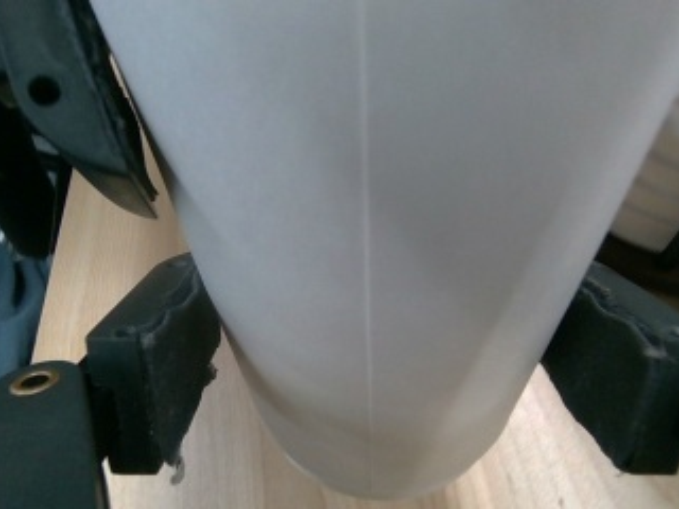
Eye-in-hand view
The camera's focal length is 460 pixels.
which farther point x=200, y=429 or point x=1, y=172: Point x=1, y=172
depth to point x=245, y=334: 7.4 centimeters
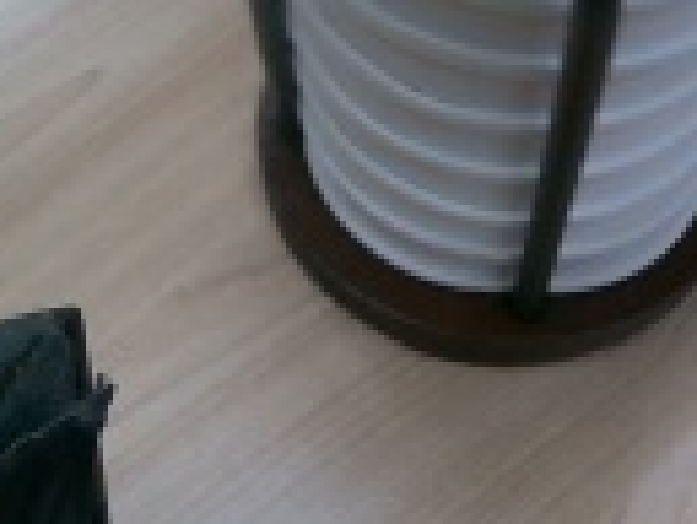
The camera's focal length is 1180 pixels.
depth to point x=213, y=13: 29.1 centimeters
